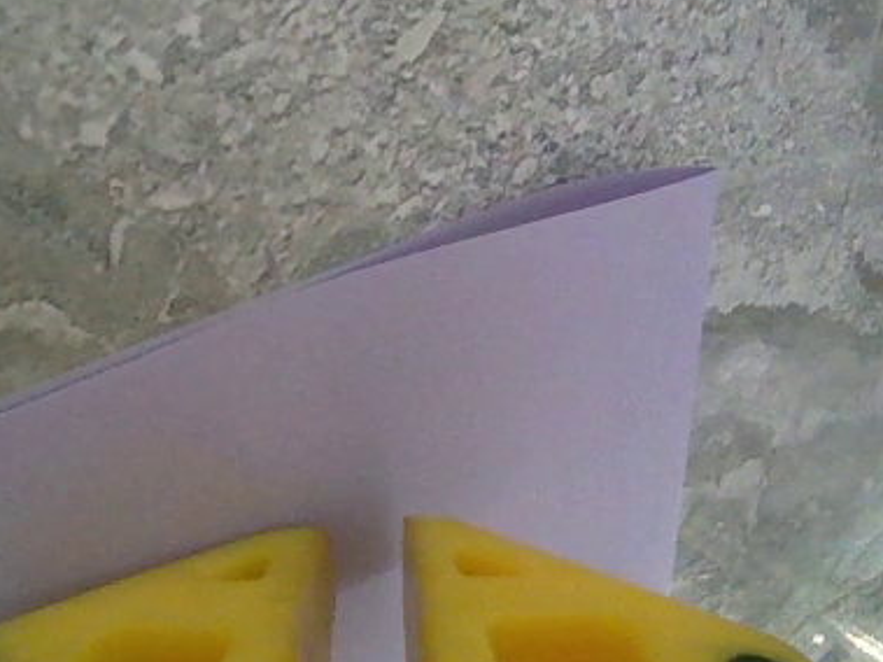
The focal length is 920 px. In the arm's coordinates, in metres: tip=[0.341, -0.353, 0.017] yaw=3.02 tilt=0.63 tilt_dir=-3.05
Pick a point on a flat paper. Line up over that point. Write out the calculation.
Flat paper: pixel (352, 364)
Spot straight below the gripper: (338, 556)
Error right in the picture ≈ 0.001 m
Error up in the picture ≈ 0.022 m
Picture right, in the arm's axes = (cos(yaw), sin(yaw)) = (cos(3.02), sin(3.02)) = (-0.993, 0.121)
Picture up, in the arm's axes = (-sin(yaw), cos(yaw)) = (-0.121, -0.993)
Move = error right * picture right + error up * picture up = 0.001 * (-0.993, 0.121) + 0.022 * (-0.121, -0.993) = (-0.004, -0.022) m
New position = tip + move = (0.341, -0.353) + (-0.004, -0.022) = (0.337, -0.375) m
Distance to move = sqrt((-0.004)^2 + (-0.022)^2) = 0.022 m
Lined up already (within 0.02 m)? 0.022 >= 0.02, so no
